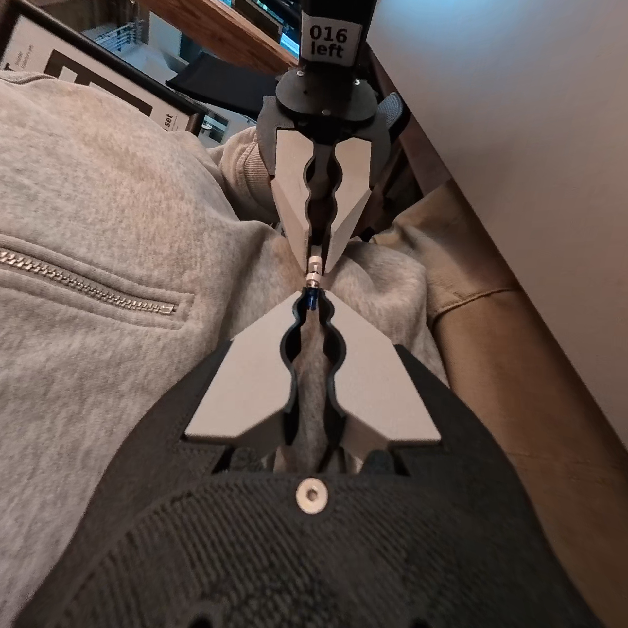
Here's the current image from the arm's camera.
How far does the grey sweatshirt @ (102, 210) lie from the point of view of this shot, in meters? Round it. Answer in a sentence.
Along the camera's viewing axis, the grey sweatshirt @ (102, 210) is 0.16 m out.
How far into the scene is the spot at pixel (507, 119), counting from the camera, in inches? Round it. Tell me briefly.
The depth of the spot at pixel (507, 119) is 6 in.
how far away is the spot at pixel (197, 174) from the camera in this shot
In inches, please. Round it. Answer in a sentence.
The spot at pixel (197, 174) has a depth from the camera of 9 in.
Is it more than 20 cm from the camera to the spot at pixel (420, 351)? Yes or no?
no
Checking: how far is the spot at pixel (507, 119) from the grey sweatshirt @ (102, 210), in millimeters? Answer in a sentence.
Taking depth into account, the spot at pixel (507, 119) and the grey sweatshirt @ (102, 210) are 239 mm apart.
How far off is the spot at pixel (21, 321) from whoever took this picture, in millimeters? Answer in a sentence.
The estimated depth of the spot at pixel (21, 321) from the camera is 104 mm.
